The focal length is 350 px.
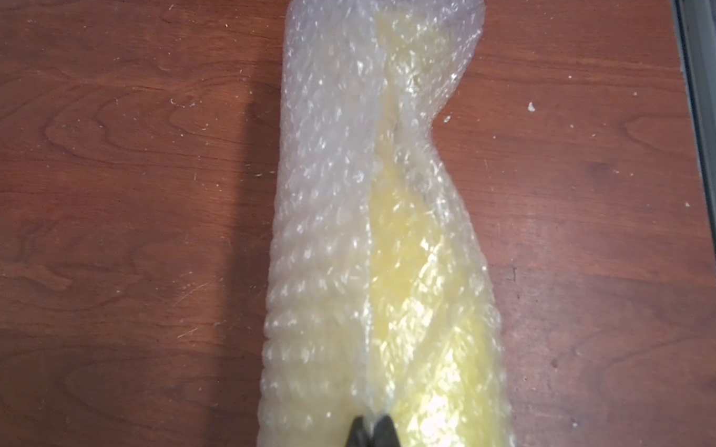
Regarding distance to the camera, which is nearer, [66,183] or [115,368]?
[115,368]

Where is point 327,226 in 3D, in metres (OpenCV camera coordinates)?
(-0.009, 0.001, 0.105)

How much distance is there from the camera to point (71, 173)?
215 millimetres

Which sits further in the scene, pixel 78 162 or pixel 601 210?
pixel 78 162

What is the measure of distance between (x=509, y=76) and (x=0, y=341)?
0.318 metres

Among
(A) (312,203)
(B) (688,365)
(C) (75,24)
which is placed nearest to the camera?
(A) (312,203)

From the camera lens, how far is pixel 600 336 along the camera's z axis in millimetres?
178

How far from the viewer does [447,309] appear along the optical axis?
0.106m

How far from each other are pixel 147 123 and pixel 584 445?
0.290 m

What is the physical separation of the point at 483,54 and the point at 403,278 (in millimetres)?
186

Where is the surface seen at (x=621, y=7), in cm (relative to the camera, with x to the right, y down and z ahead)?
(18.6, -14.3, 23.7)

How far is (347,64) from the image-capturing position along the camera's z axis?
12.3 centimetres

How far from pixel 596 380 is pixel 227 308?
0.631 feet

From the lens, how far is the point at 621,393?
6.70 inches

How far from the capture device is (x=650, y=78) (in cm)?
22.1

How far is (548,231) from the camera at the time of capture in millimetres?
195

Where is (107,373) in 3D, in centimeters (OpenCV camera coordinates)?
(-12.4, 6.9, 18.2)

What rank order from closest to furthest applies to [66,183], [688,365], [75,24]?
[688,365], [66,183], [75,24]

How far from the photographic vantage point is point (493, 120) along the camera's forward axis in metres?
0.216

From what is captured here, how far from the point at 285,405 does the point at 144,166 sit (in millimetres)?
176

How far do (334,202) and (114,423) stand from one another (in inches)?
6.31

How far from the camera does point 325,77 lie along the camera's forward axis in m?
0.126
